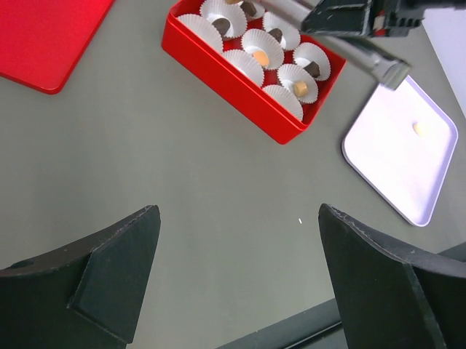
Measured at the fingertips, my distance to the small round cream chocolate at column 300, row 87 is 37.7 centimeters.
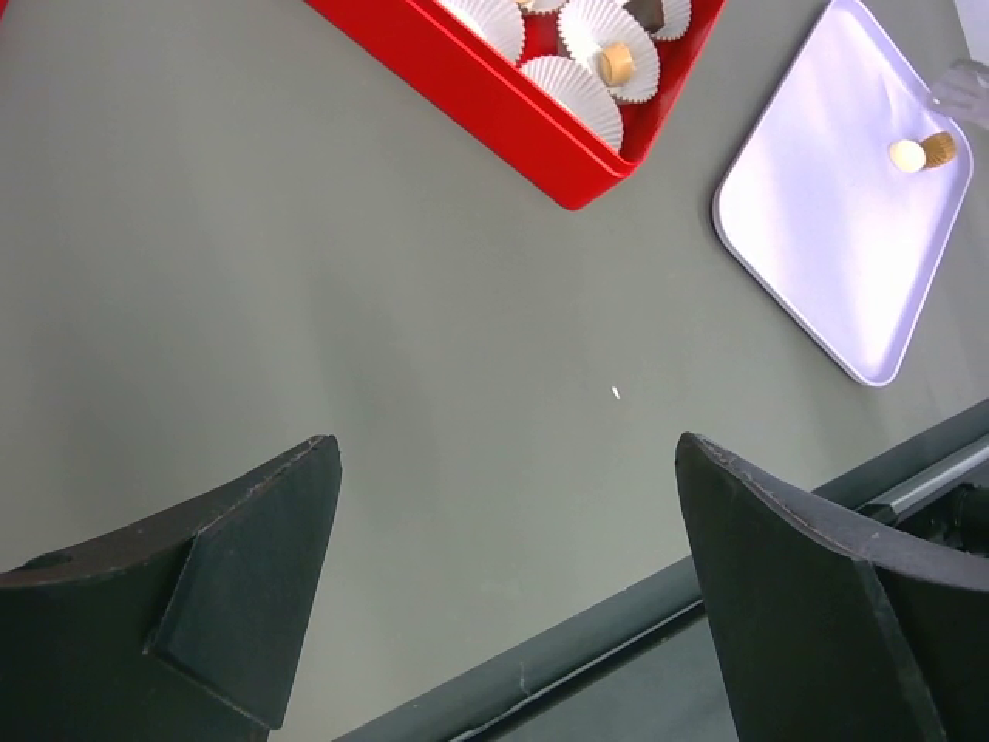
Measured at the fingertips, my distance to the small round cream chocolate at column 615, row 65 is 34.3 centimeters.
